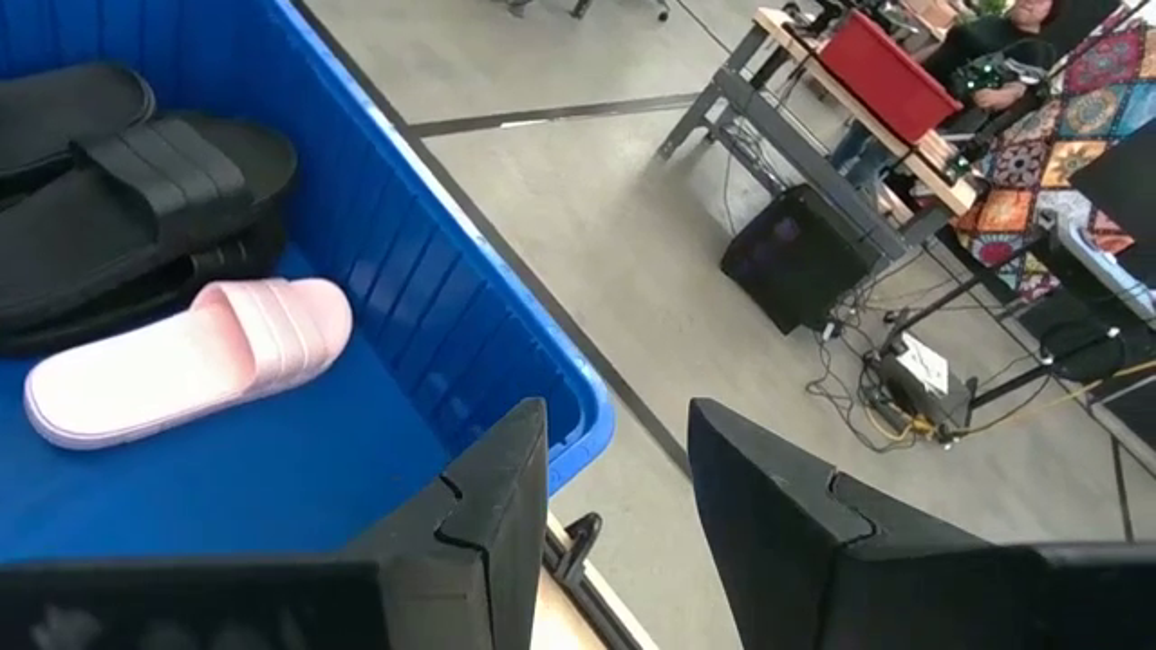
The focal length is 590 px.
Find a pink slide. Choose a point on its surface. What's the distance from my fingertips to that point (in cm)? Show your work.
Where the fingertips would meet: at (631, 420), depth: about 10.9 cm
Pink slide: at (259, 336), depth: about 47.0 cm
Ahead = object depth - fingertip depth = 47.0 - 10.9 = 36.1 cm
Right of the fingertips: about -26.3 cm
Down from the fingertips: about -0.5 cm
Straight-line distance = sqrt(ahead^2 + right^2 + down^2) = sqrt(36.1^2 + (-26.3)^2 + (-0.5)^2) = 44.7 cm
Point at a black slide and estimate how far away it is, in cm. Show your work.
Location: (170, 186)
Edges: (102, 140), (159, 268)
Apparent size = sqrt((159 - 102)^2 + (268 - 140)^2) = 140 px
True size: about 10.4 cm
Distance = focal length * true size / apparent size = 590 * 10.4 / 140 = 43.8 cm
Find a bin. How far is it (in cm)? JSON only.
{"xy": [279, 475], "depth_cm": 48.9}
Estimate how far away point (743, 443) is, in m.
0.086
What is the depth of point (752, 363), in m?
2.509
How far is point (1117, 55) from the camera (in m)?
3.693
